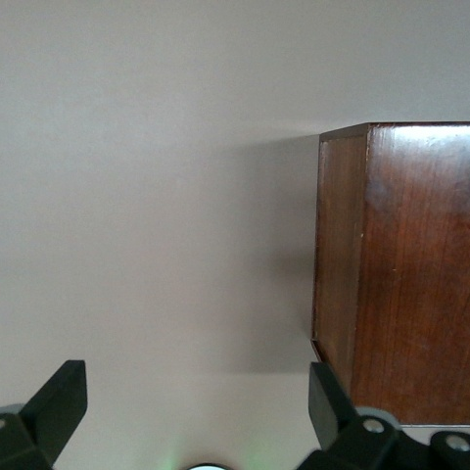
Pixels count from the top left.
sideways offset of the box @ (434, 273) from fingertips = Right 24 centimetres
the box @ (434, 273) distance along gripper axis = 24 centimetres
